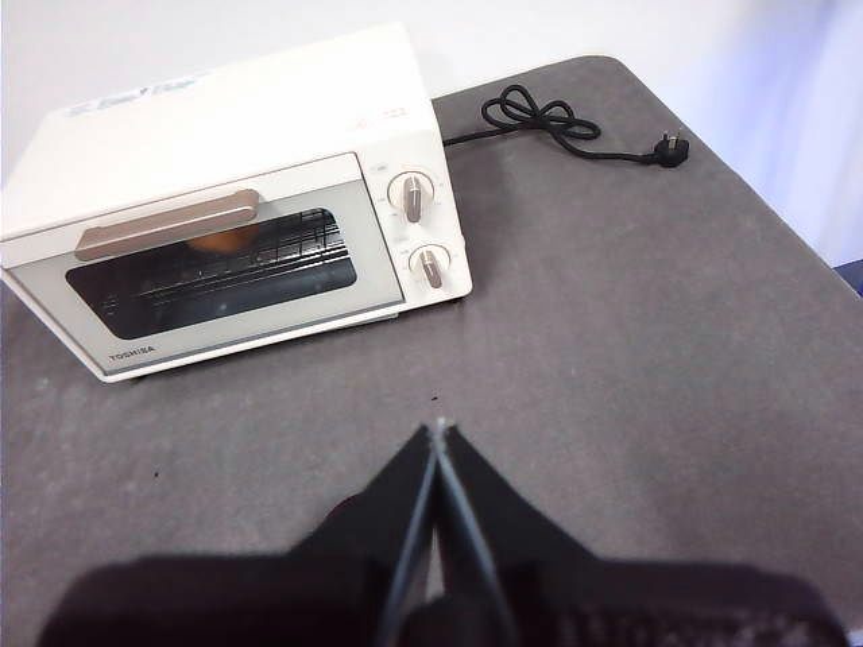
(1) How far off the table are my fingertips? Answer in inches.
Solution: 12.3 inches.
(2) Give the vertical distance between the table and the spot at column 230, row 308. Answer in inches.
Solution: 2.9 inches.
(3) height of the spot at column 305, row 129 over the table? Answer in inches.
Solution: 8.0 inches.
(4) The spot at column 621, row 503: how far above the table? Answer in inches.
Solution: 0.0 inches.
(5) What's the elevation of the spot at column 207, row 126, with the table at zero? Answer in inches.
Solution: 7.9 inches.
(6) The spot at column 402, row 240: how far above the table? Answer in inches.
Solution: 4.2 inches.
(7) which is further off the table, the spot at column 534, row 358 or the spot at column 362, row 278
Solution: The spot at column 362, row 278.
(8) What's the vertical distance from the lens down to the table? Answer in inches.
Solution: 16.7 inches.
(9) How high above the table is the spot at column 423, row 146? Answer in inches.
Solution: 7.4 inches.
